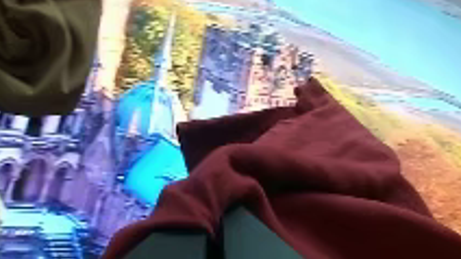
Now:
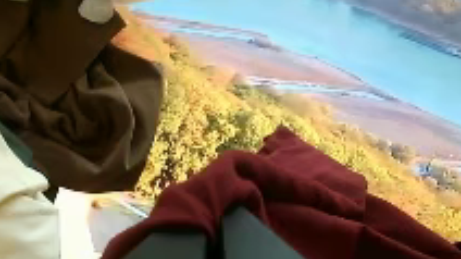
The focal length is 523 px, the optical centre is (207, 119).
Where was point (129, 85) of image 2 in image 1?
[64, 2]
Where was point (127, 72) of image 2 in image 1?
out of view
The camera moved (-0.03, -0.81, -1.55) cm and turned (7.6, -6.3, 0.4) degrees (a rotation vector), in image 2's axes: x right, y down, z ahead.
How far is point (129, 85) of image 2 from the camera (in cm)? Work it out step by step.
In image 1: (64, 2)
Lens distortion: small
With the camera's turn undone = (64, 2) rotated by (-7.6, 6.3, -0.4) degrees = (126, 76)
Parallax in y = 76 - 85 = -9 px, too small to triangulate
Depth by eye ~ 50.9 cm
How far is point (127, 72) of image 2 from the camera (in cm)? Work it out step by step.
In image 1: out of view, so can't triangulate
Depth by eye ~ 51.6 cm
